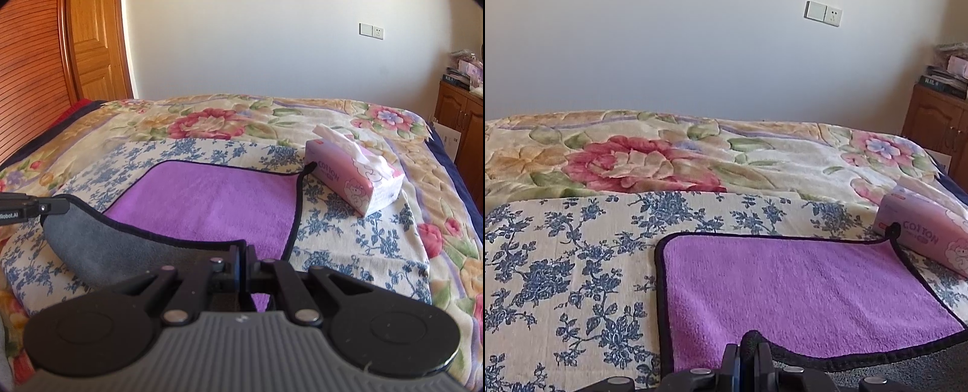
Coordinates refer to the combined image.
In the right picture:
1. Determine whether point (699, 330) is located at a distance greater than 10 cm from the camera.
Yes
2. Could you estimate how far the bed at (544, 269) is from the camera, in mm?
301 mm
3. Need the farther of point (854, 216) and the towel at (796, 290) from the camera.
Point (854, 216)
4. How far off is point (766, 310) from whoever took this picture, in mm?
287 mm
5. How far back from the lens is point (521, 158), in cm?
58.6 cm
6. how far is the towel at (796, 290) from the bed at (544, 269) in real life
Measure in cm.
22.6 cm
